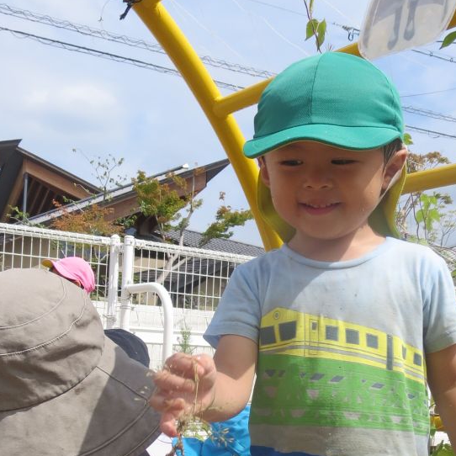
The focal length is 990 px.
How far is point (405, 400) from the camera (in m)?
1.132
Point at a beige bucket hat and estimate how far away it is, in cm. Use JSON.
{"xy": [29, 392], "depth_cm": 107.3}
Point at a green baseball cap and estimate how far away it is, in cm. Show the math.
Pixel: (328, 106)
Endpoints: (255, 114), (400, 98)
Apparent size = √((400 - 255)² + (114 - 98)²) = 146 px
Physical size ≈ 16.3 cm
Distance from the camera = focal length × physical size / apparent size = 990 × 16.3 / 146 = 110.5 cm
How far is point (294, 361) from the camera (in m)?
1.128
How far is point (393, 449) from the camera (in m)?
1.112
